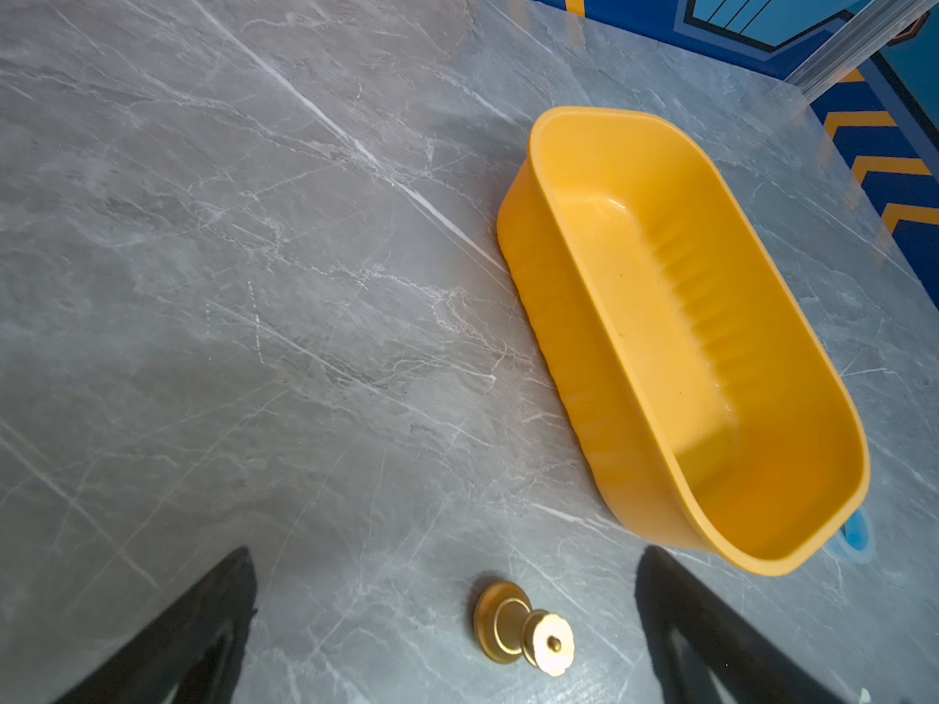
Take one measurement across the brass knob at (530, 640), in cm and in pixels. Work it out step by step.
True size ≈ 4.5 cm
Edge pixels: (477, 603), (567, 667)
Apparent size = √((567 − 477)² + (667 − 603)²) = 110 px
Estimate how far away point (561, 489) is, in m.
0.22
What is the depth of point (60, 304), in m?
0.16
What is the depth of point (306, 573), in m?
0.16
